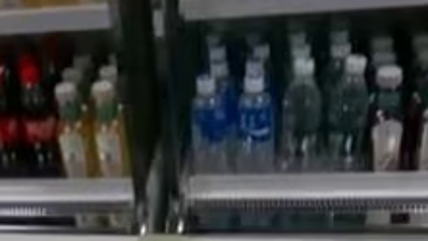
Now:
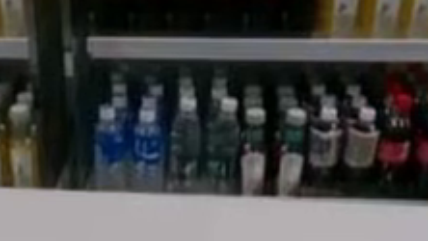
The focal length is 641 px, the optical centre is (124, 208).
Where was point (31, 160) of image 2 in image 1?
[120, 145]
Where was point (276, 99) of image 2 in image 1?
[413, 52]
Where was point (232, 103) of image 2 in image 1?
[359, 62]
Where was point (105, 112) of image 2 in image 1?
[202, 85]
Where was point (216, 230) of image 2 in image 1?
out of view
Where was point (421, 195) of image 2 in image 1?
out of view
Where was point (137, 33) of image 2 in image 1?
out of view
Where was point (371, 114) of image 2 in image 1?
out of view
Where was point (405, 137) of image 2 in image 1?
out of view
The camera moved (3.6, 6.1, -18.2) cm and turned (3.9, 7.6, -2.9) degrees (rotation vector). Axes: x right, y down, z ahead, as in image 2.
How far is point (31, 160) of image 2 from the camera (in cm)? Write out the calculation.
Match in image 1: (120, 145)
Lens distortion: small
With the camera's turn undone = (120, 145) rotated by (-3.9, -7.6, 2.9) degrees = (37, 186)
Disparity in y = 186 - 160 = 26 px
Pixels from centre = 186 - 208 = -22 px
Depth = (focal length × move down - pixels from centre × move ahead) / disparity = (641 × 6.1 - (-22) × (-18.2)) / 26 = (3910.1 - 400.4) / 26 = 3509.7 / 26 = 135.0 cm
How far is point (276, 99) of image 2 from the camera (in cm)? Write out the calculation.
Match in image 1: (413, 52)
Lens distortion: small
With the camera's turn undone = (413, 52) rotated by (-3.9, -7.6, 2.9) degrees = (319, 116)
Disparity in x = 319 - 276 = 43 px
Pixels from centre = 319 - 124 = 195 px
Depth = (focal length × move right - pixels from centre × move ahead) / disparity = (641 × 3.6 - 195 × (-18.2)) / 43 = (2307.6 - (-3549)) / 43 = 5856.6 / 43 = 136.2 cm
